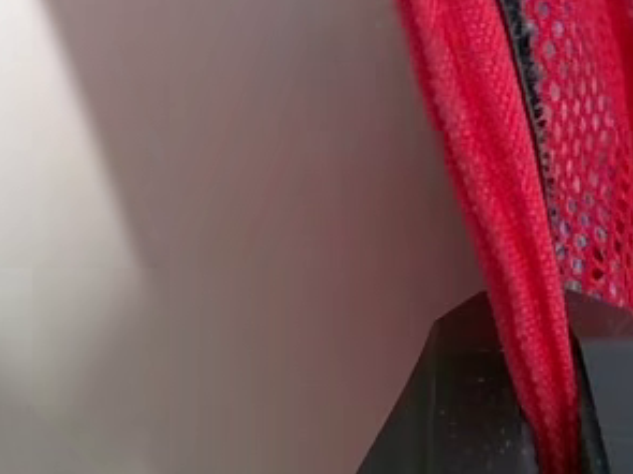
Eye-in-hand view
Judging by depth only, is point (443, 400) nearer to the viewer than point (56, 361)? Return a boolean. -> True
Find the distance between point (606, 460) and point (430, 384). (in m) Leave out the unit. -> 0.015
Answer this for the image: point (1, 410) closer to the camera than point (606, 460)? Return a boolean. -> False
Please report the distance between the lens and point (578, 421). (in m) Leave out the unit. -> 0.064
